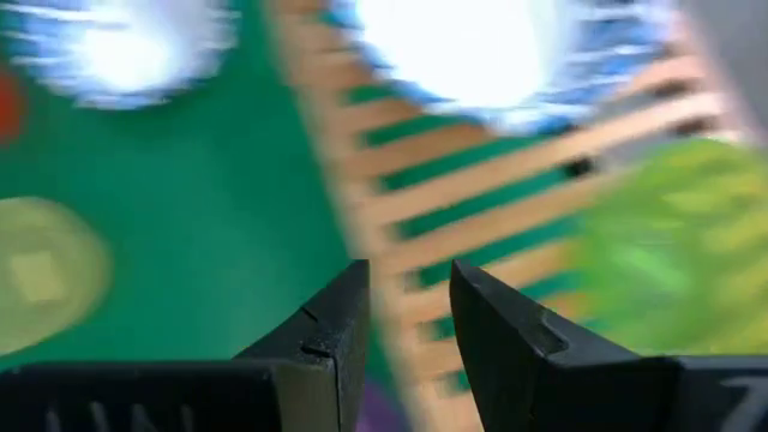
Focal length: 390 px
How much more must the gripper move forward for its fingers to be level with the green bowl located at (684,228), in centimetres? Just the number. 7.5
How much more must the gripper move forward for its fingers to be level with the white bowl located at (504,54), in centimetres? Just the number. 14.7
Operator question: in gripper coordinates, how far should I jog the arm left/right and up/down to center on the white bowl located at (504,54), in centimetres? right by 6.2 and up by 6.5
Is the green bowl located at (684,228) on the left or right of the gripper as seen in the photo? right
